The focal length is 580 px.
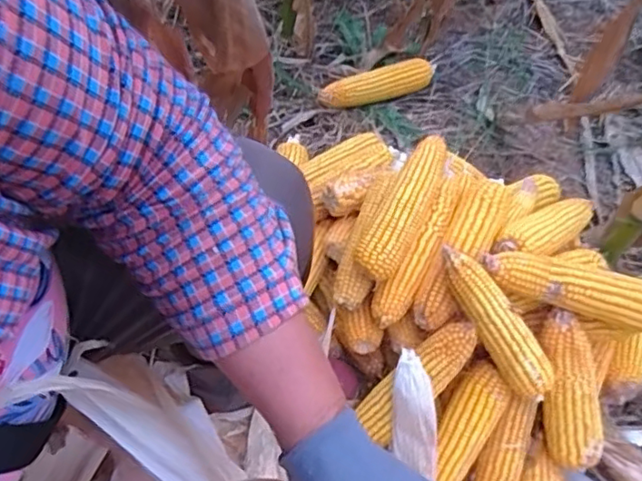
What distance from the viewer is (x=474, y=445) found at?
709mm

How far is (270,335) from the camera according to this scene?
332mm

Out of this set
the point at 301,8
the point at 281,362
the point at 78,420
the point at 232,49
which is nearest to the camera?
the point at 281,362

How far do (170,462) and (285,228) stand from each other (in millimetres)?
170

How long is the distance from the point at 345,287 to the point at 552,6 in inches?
37.17

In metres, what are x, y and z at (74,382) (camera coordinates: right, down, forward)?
(-0.139, 0.080, 0.326)

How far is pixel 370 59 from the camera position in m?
1.119

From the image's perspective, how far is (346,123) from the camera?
1014 millimetres

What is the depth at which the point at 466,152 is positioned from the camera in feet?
3.345

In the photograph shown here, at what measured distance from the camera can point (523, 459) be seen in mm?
730

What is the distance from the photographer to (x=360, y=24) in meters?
1.202

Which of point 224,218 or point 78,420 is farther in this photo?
point 78,420

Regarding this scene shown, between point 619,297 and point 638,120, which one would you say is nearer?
point 619,297

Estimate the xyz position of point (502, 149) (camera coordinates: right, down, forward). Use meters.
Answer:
(0.319, -0.160, 1.024)

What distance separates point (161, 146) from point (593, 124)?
3.177 ft

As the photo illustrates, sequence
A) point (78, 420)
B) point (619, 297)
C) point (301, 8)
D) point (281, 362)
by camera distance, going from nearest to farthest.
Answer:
1. point (281, 362)
2. point (78, 420)
3. point (619, 297)
4. point (301, 8)

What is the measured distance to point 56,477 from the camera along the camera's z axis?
58.9 cm

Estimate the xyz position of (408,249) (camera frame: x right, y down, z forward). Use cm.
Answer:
(10.6, 1.1, 70.8)

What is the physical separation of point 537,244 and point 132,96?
0.548 meters

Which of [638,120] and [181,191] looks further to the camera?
[638,120]

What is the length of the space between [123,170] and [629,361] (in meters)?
0.715

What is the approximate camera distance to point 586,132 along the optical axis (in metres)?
1.075

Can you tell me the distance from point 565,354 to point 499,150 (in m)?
0.440
